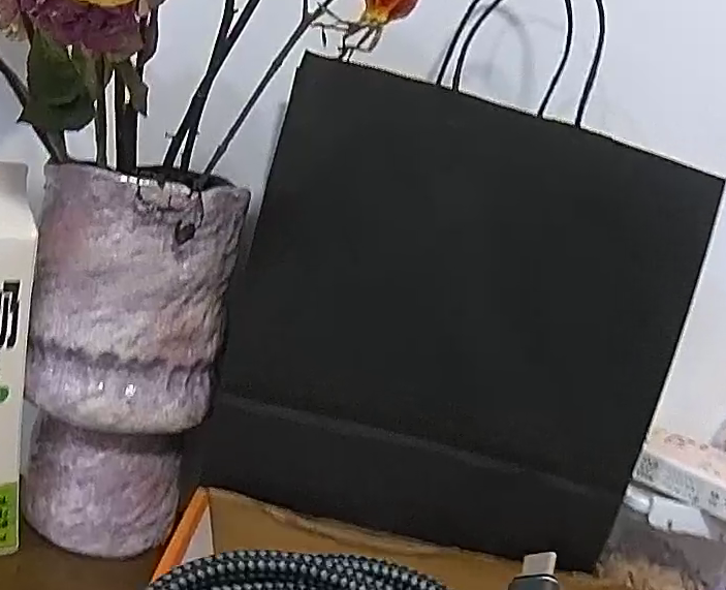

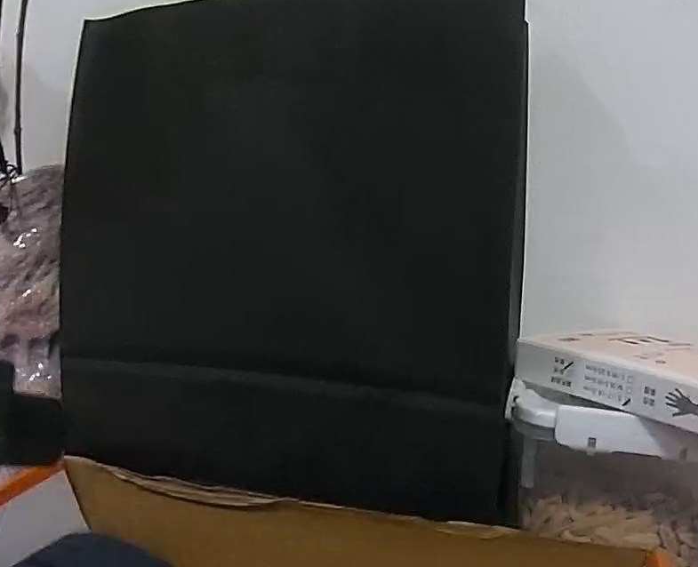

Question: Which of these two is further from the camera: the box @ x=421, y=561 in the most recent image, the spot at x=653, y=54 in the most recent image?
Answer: spot at x=653, y=54 in the most recent image

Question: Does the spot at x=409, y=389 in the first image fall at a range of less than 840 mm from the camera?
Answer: yes

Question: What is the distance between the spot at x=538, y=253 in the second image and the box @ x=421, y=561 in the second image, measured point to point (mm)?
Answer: 193

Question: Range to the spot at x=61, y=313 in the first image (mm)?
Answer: 403

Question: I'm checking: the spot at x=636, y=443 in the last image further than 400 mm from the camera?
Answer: no

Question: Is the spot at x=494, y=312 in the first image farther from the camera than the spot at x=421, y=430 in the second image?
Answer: yes

